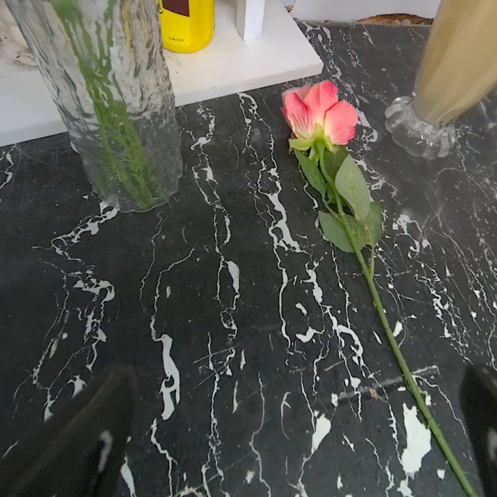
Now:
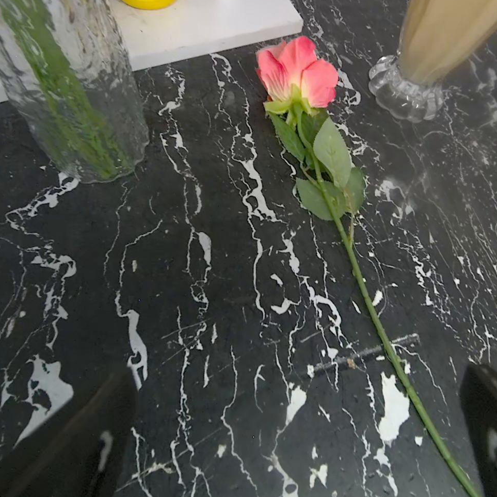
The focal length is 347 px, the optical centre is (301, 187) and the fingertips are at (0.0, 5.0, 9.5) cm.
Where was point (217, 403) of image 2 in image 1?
[245, 429]
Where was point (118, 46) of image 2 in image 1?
[168, 91]
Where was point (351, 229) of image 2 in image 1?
[371, 261]
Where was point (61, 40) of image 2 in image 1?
[122, 86]
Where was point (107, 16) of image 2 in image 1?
[162, 67]
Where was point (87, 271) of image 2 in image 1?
[125, 296]
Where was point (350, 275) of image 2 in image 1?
[371, 305]
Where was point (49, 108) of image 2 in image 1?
[105, 146]
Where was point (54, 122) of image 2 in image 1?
[107, 157]
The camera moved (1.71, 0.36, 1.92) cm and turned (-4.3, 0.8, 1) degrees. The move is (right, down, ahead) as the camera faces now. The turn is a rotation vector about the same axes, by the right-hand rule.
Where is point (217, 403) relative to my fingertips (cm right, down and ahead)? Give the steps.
Match in image 1: (245, 429)
Lens distortion: small
With the camera's turn undone = (245, 429) rotated by (4.3, -0.8, -1) degrees = (247, 394)
Parallax in x = 247 − 217 = 30 px
Pixels from centre = 247 − 301 = -54 px
Depth = (focal length × move right − pixels from centre × move ahead) / parallax = (347 × 1.71 − (-54) × 1.92) / 30 = (593.37 − (-103.68)) / 30 = 697.05 / 30 = 23.2 cm
Right of the camera ≈ -5.7 cm
Down from the camera ≈ 13.5 cm
Offset = (right, down, depth) − fingertips = (-5.7, 13.5, 23.2) − (0.0, 5.0, 9.5) = (-5.7, 8.5, 13.7) cm
Is that point where the fingertips would close? no
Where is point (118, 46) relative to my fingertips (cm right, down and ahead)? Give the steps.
Match in image 1: (168, 91)
Lens distortion: small
With the camera's turn undone = (168, 91) rotated by (4.3, -0.8, -1) degrees = (157, 64)
Parallax in x = 157 − 118 = 39 px
Pixels from centre = 157 − 301 = -144 px
Depth = (focal length × move right − pixels from centre × move ahead) / parallax = (347 × 1.71 − (-144) × 1.92) / 39 = (593.37 − (-276.48)) / 39 = 869.85 / 39 = 22.3 cm
Right of the camera ≈ -11.7 cm
Down from the camera ≈ -8.5 cm
Offset = (right, down, depth) − fingertips = (-11.7, -8.5, 22.3) − (0.0, 5.0, 9.5) = (-11.7, -13.5, 12.8) cm
Is that point where the fingertips would close? no
